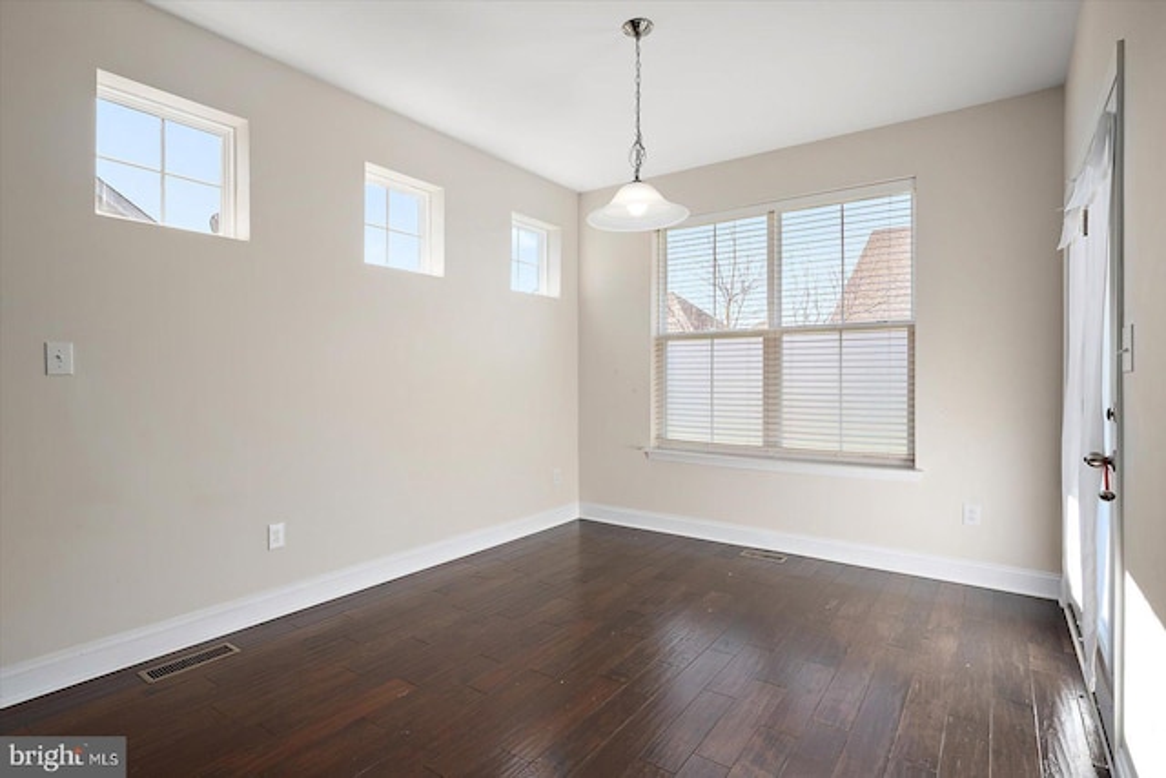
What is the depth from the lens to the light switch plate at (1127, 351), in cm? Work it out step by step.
Opposite edges: (1127, 323), (1127, 374)
Actual size across the line of sight: about 15.0 cm
Size in the image = 374 - 323 = 51 px
Focal length: about 590 px
Distance from the camera = focal length * actual size / size in the image = 590 * 15.0 / 51 = 173.5 cm
